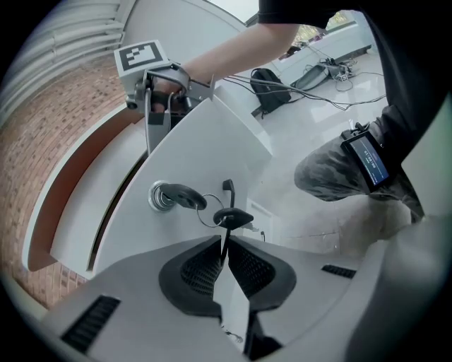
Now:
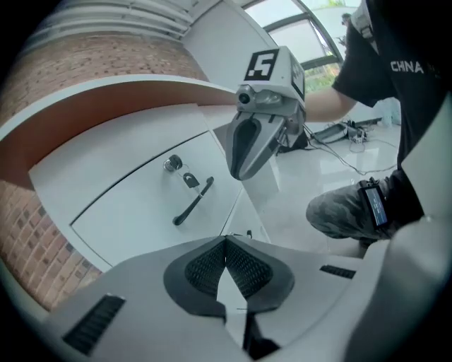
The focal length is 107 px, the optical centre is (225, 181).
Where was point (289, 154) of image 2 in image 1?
[275, 112]
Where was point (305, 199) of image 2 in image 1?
[300, 158]
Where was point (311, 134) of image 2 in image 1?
[290, 85]
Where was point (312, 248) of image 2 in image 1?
[316, 209]
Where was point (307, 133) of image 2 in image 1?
[287, 84]
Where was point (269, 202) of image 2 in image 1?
[265, 171]
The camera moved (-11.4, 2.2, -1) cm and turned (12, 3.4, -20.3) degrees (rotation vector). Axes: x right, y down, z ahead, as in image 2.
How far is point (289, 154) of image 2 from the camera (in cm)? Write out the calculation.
Match in image 1: (275, 112)
Lens distortion: too large to triangulate
Depth by eye ≈ 136.9 cm
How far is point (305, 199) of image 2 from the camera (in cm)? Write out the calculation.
Match in image 1: (300, 158)
Lens distortion: too large to triangulate
Depth by eye ≈ 68.8 cm
